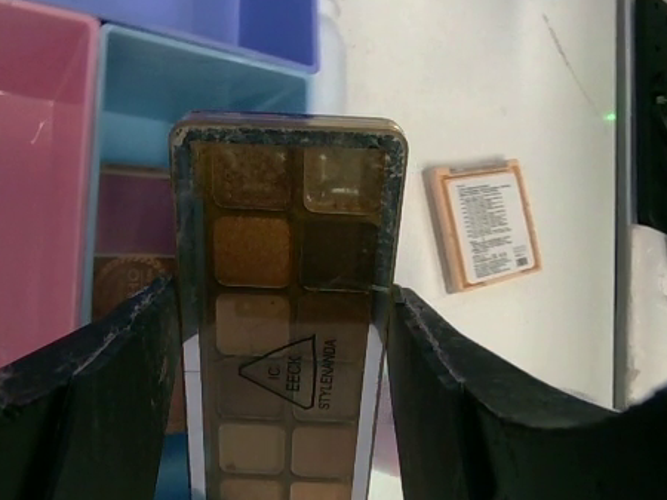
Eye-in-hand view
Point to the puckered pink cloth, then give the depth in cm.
This photo doesn't show any puckered pink cloth.
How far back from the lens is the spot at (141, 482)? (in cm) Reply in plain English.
The spot at (141, 482) sits about 11.3 cm away.
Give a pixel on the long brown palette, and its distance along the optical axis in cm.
(285, 331), 13.8 cm
